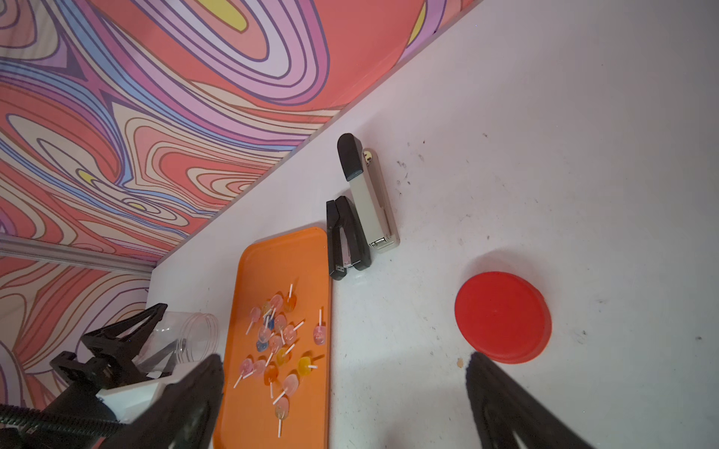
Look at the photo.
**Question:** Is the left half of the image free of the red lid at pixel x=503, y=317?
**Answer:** Yes.

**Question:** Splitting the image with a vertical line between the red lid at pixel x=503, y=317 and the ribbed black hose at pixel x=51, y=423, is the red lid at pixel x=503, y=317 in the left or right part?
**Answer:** Right.

